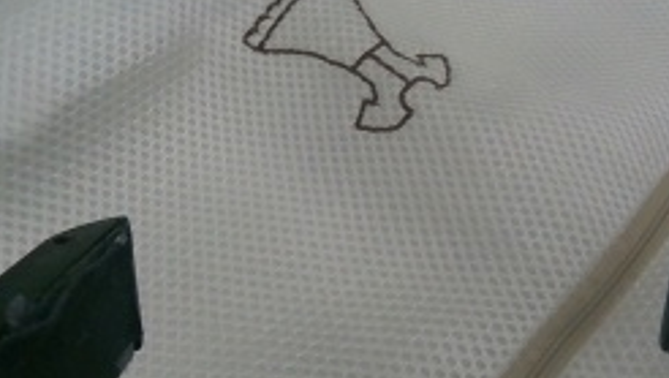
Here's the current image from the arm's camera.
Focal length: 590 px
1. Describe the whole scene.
A pale mesh fabric with small holes fills the view, with a dark outline drawing of what looks like a garment near the top. A beige strip, which looks like a zipper, runs diagonally at the lower right. A dark gripper finger shows at the lower left, and a sliver of another dark part is at the right edge.
2. Checking: how far is the spot at pixel (479, 140) from my camera right now (cm)?
~20.6 centimetres
3. How far off is the spot at pixel (488, 224) from whoever took this picture (cm)?
~19.0 centimetres
4. Is it the case that the zipper @ (615, 278) lies farther from the camera than the spot at pixel (344, 93)? Yes or no?
no
5. Given the dress drawing @ (346, 53) and the spot at pixel (545, 229), return the one farther from the camera.
the dress drawing @ (346, 53)
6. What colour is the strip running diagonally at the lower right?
It is beige.
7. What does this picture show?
It shows a close view of pale mesh material with a simple line drawing on it and a dark gripper finger in front.
